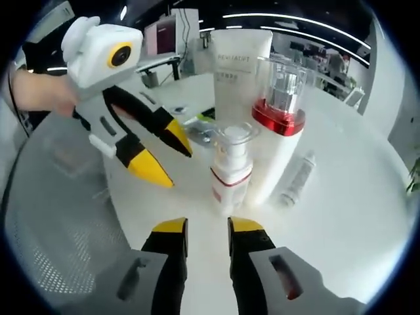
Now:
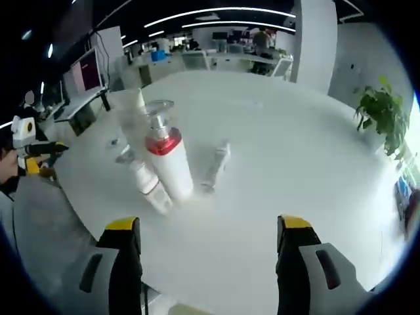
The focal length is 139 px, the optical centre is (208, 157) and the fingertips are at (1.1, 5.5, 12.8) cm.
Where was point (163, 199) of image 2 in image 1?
[239, 197]
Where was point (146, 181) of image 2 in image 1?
[239, 167]
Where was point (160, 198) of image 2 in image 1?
[237, 195]
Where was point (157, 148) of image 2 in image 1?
[282, 122]
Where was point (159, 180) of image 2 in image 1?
[251, 171]
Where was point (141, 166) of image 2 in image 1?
[243, 141]
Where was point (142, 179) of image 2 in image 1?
[235, 162]
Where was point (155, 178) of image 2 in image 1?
[248, 167]
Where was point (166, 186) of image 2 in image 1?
[250, 182]
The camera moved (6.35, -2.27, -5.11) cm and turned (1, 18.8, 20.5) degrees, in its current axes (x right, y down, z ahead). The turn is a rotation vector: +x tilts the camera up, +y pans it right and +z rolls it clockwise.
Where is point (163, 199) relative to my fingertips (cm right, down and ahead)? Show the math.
Same point in image 1: (239, 197)
Lens distortion: too large to triangulate
Depth ≈ 18.6 cm
Right of the camera ≈ -6.3 cm
Down from the camera ≈ 5.9 cm
From the fingertips = (right, down, depth) - fingertips = (-6.3, 5.9, 18.6) - (1.1, 5.5, 12.8) = (-7.4, 0.4, 5.8) cm
If I closed now, would that point be between the fingertips? no
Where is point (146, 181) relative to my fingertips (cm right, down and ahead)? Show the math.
Same point in image 1: (239, 167)
Lens distortion: too large to triangulate
Depth ≈ 14.7 cm
Right of the camera ≈ -7.1 cm
Down from the camera ≈ 2.7 cm
From the fingertips = (right, down, depth) - fingertips = (-7.1, 2.7, 14.7) - (1.1, 5.5, 12.8) = (-8.2, -2.8, 1.9) cm
If I closed now, would that point be between the fingertips? no
